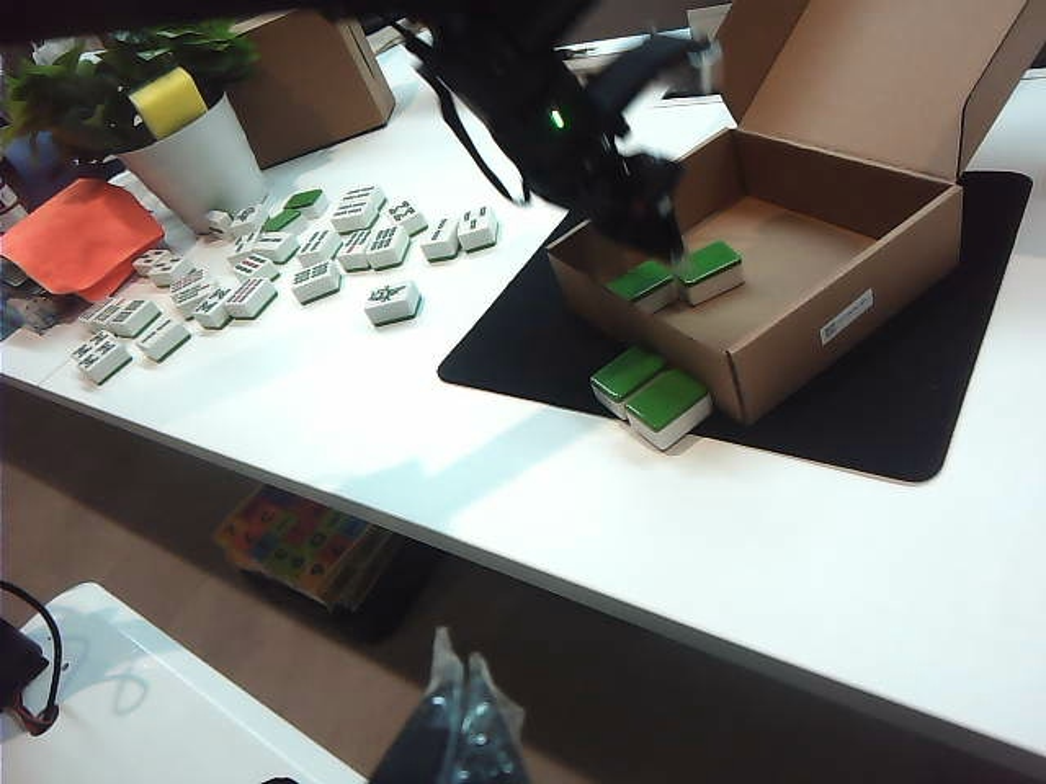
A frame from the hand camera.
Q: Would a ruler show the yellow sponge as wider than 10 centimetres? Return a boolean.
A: False
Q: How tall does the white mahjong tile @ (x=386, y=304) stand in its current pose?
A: It stands 2.2 centimetres high.
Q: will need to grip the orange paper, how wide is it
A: I'd estimate 15.7 centimetres.
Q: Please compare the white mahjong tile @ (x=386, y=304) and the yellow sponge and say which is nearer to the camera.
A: The white mahjong tile is the nearer one.
